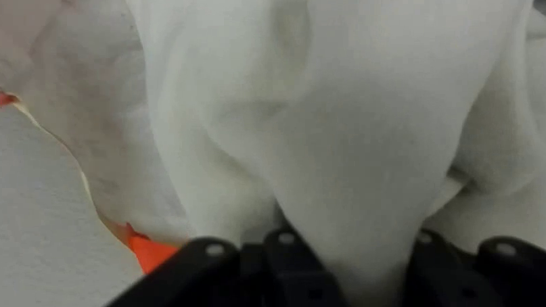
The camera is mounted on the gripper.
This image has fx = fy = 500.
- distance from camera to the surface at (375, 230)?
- approximately 12.5 centimetres
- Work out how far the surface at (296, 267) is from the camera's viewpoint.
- approximately 11.0 centimetres
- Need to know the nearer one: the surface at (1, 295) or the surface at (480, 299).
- the surface at (480, 299)
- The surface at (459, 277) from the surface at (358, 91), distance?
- approximately 4.7 centimetres
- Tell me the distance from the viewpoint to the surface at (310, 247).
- approximately 12.3 centimetres
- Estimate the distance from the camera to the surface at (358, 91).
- approximately 12.0 centimetres
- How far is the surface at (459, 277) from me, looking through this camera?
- approximately 10.6 centimetres
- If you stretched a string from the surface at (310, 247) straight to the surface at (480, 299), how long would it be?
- approximately 3.9 centimetres
